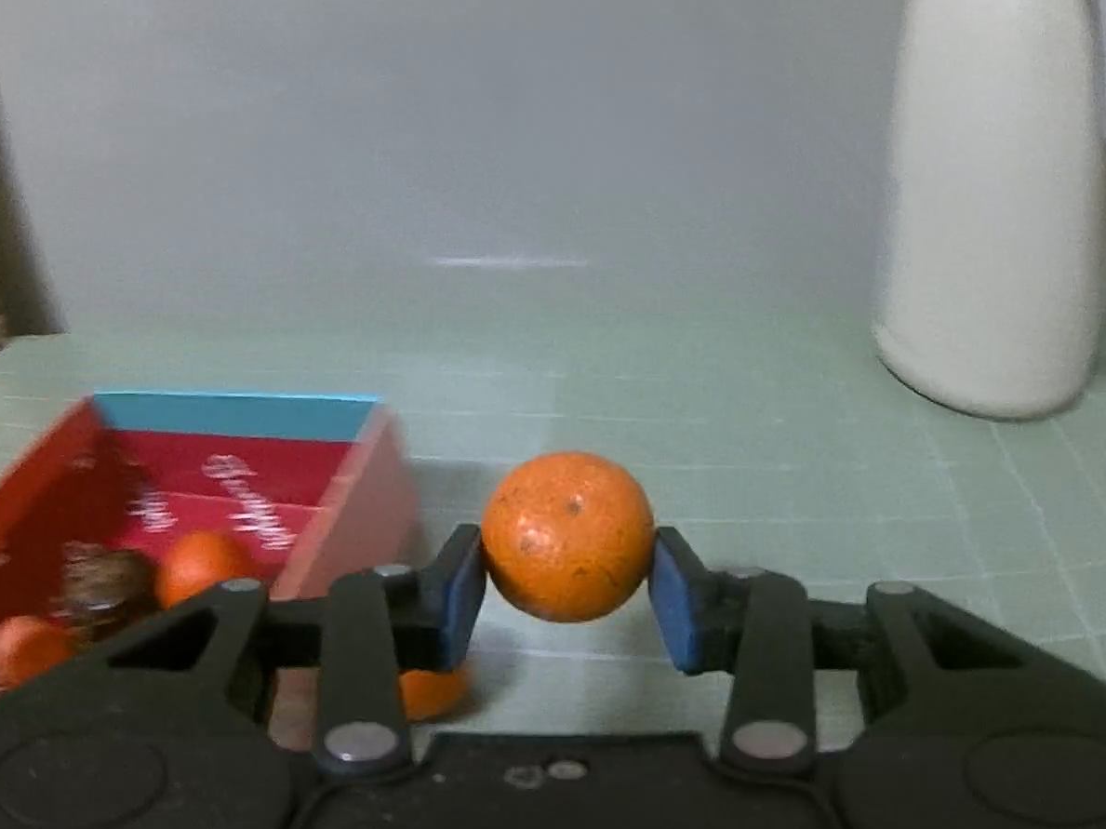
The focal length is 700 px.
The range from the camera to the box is 0.273 m.
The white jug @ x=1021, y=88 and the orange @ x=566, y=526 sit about 0.252 m from each other.
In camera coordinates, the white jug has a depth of 0.218 m.
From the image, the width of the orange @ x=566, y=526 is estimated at 0.033 m.
